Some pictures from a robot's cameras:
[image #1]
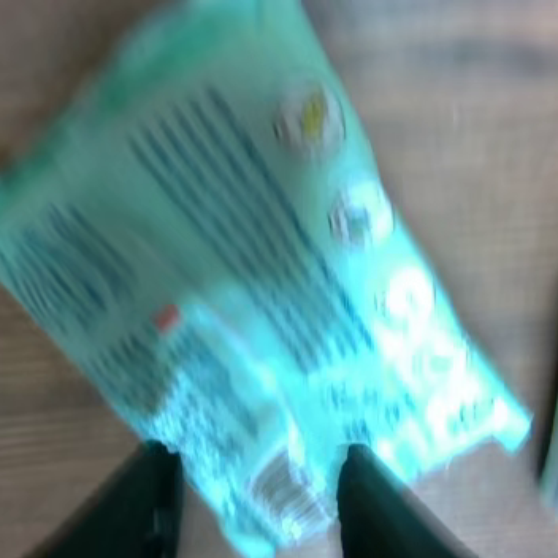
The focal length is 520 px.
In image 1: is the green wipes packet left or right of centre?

Left

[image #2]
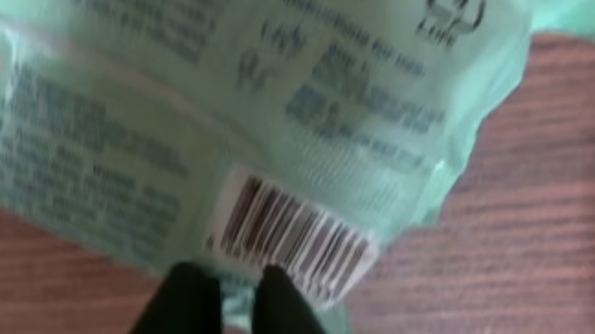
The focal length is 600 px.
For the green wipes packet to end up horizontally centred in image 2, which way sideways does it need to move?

Right

